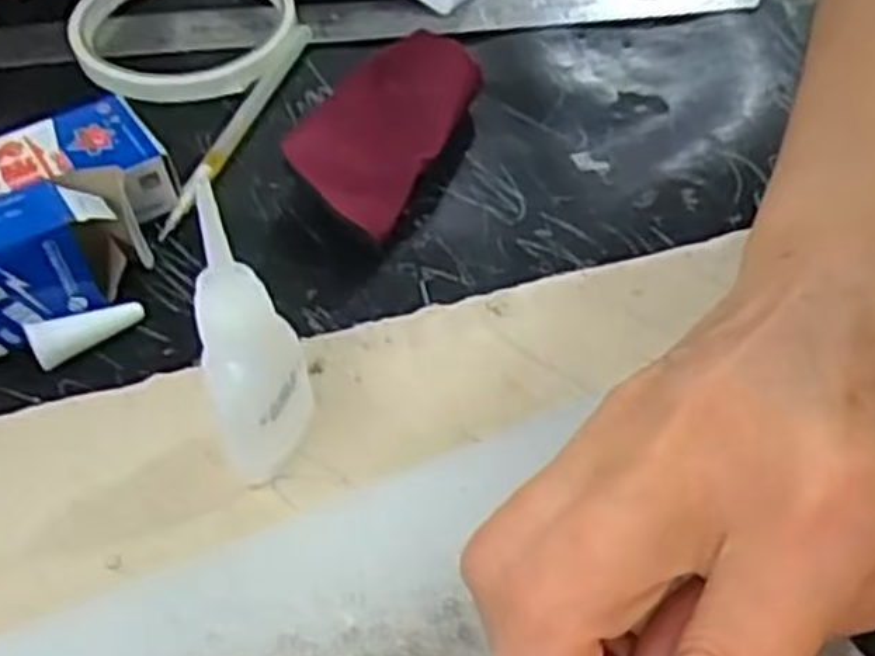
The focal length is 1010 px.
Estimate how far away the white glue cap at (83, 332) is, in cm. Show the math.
Edges: (27, 343), (145, 317)
Physical size ≈ 3.7 cm
Apparent size = √((145 - 27)² + (343 - 317)²) = 121 px
Depth = focal length · physical size / apparent size = 1010 · 3.7 / 121 = 30.9 cm
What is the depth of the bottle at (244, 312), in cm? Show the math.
Edges: (204, 178), (276, 473)
Physical size ≈ 6.9 cm
Apparent size = √((276 - 204)² + (473 - 178)²) = 304 px
Depth = focal length · physical size / apparent size = 1010 · 6.9 / 304 = 22.9 cm
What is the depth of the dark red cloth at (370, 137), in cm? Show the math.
Edges: (451, 38), (330, 209)
Physical size ≈ 7.6 cm
Apparent size = √((451 - 330)² + (209 - 38)²) = 209 px
Depth = focal length · physical size / apparent size = 1010 · 7.6 / 209 = 36.7 cm
